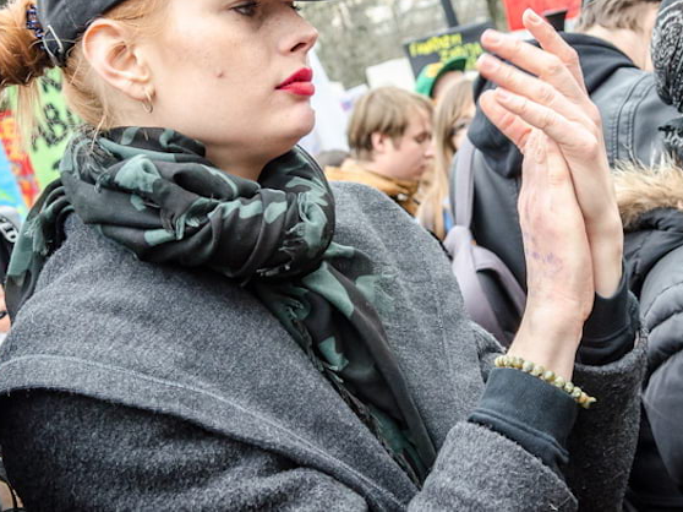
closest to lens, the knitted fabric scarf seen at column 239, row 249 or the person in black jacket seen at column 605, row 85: The knitted fabric scarf
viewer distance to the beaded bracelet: 829 millimetres
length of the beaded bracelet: 78 millimetres
